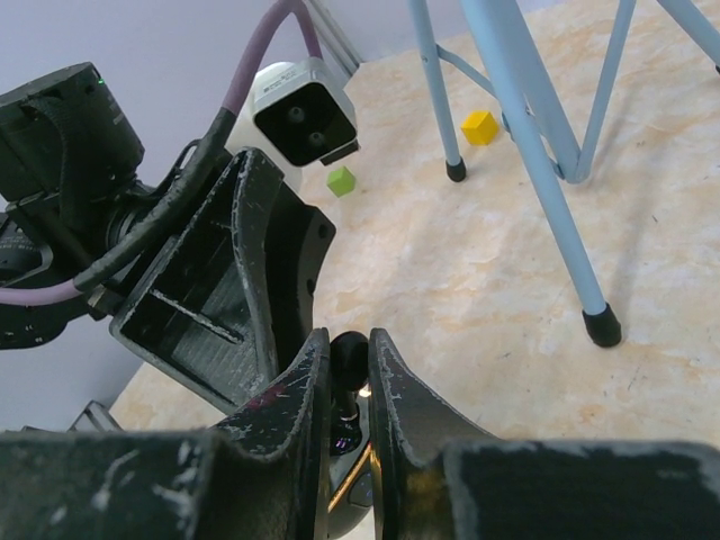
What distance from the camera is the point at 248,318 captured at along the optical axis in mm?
187

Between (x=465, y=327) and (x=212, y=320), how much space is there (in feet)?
0.796

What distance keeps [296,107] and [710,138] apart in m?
0.316

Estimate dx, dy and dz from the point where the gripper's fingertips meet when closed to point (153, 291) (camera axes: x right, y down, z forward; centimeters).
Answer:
(-8.2, -1.3, 5.0)

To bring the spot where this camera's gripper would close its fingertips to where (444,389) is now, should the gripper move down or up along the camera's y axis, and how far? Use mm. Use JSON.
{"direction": "down", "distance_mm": 68}

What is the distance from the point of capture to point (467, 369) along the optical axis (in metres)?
0.362

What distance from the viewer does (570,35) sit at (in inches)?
21.56

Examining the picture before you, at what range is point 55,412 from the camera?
68.7 centimetres

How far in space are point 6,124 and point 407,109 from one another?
0.526 metres

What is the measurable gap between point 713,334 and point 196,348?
281 mm

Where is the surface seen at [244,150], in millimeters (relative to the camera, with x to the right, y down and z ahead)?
(-51, -53, 216)

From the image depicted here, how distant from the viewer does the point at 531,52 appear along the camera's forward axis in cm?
31.1

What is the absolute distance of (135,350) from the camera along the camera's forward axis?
19.3 cm

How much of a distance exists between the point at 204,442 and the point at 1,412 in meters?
0.785

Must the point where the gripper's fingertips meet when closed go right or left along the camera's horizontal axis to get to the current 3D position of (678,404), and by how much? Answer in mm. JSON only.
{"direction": "right", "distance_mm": 179}

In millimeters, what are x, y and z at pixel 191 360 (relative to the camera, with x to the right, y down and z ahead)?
(-65, 35, 189)

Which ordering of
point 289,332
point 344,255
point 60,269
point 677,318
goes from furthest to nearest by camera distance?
point 344,255 > point 677,318 > point 60,269 > point 289,332

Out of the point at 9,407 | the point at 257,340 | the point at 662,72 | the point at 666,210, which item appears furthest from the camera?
the point at 9,407

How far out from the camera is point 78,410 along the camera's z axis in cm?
70.4

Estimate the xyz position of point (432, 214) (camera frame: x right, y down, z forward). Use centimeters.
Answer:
(7.5, -5.7, 50.1)

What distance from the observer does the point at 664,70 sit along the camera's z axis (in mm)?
426

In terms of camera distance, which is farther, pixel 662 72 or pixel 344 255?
pixel 344 255

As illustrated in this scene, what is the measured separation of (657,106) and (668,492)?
46.6 cm

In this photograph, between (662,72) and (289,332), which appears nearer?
(289,332)

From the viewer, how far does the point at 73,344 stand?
2.257 ft

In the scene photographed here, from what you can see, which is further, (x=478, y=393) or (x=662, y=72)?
(x=662, y=72)

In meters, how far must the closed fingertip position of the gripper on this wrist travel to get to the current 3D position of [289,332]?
0.065
